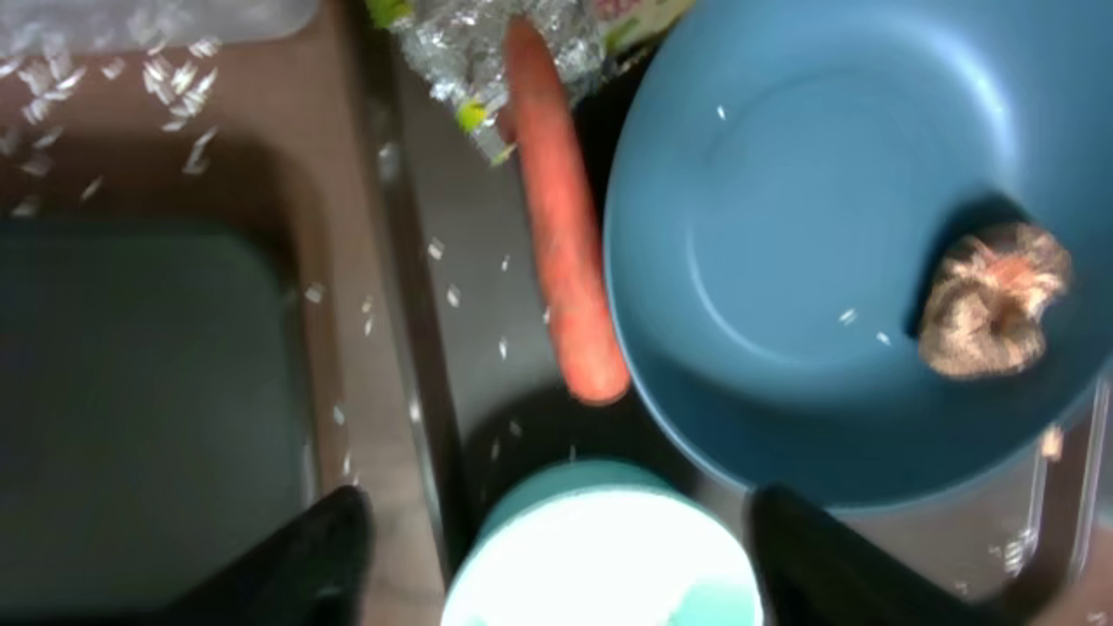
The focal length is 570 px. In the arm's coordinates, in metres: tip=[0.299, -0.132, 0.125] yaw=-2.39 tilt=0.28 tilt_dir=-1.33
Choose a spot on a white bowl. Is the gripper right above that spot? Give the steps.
White bowl: pixel (600, 566)
Spot straight below the gripper: (512, 330)
Offset right in the image ≈ 0.035 m
Offset up in the image ≈ -0.099 m
Image right, in the arm's axes = (cos(yaw), sin(yaw)) = (cos(-2.39), sin(-2.39)) = (-0.731, -0.683)
Image up, in the arm's axes = (-sin(yaw), cos(yaw)) = (0.683, -0.731)
Move = offset right · image right + offset up · image up = 0.035 · (-0.731, -0.683) + (-0.099) · (0.683, -0.731) = (-0.093, 0.048) m
Goal = tip + move = (0.299, -0.132) + (-0.093, 0.048) = (0.206, -0.084) m
Length of the move = √((-0.093)² + 0.048²) = 0.105 m
Lined up (within 0.02 m)? 0.105 ≥ 0.02, so no
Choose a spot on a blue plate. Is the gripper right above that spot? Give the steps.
Blue plate: pixel (819, 261)
Spot straight below the gripper: (512, 330)
Offset right in the image ≈ 0.125 m
Offset up in the image ≈ 0.027 m
Image right, in the arm's axes = (cos(yaw), sin(yaw)) = (cos(-2.39), sin(-2.39)) = (-0.731, -0.683)
Image up, in the arm's axes = (-sin(yaw), cos(yaw)) = (0.683, -0.731)
Move = offset right · image right + offset up · image up = 0.125 · (-0.731, -0.683) + 0.027 · (0.683, -0.731) = (-0.073, -0.105) m
Goal = tip + move = (0.299, -0.132) + (-0.073, -0.105) = (0.226, -0.237) m
Length of the move = √((-0.073)² + (-0.105)²) = 0.128 m
Lined up (within 0.02 m)? 0.128 ≥ 0.02, so no
